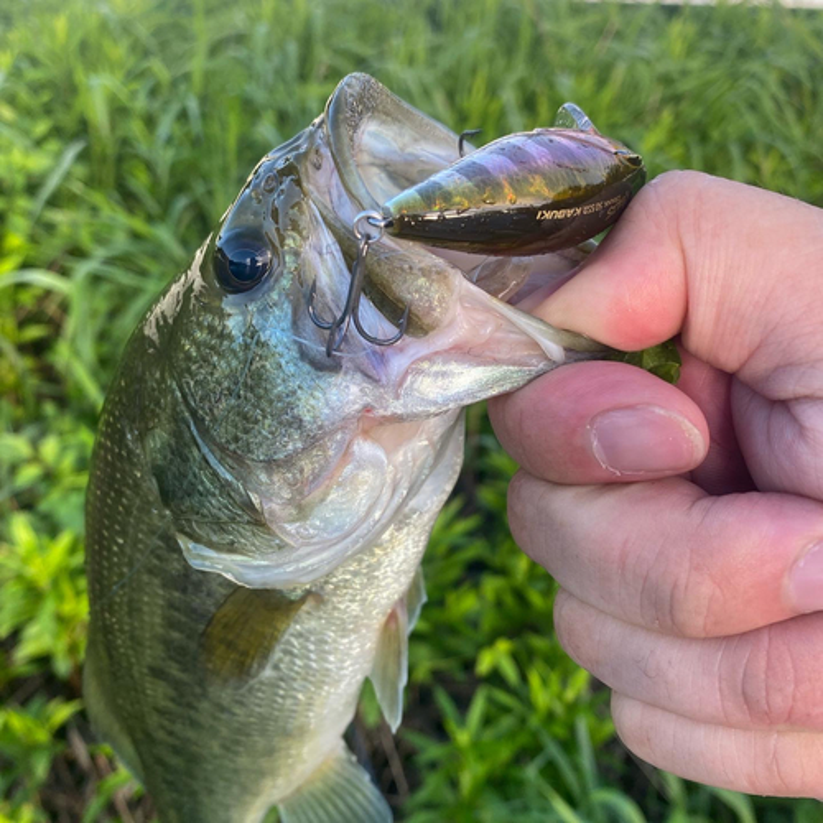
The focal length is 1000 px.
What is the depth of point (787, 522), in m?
0.155
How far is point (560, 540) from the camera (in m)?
0.180
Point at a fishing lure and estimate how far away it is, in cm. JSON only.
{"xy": [504, 201], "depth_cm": 13.6}
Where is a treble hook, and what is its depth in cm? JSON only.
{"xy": [353, 298], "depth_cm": 14.8}
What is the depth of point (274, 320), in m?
0.163
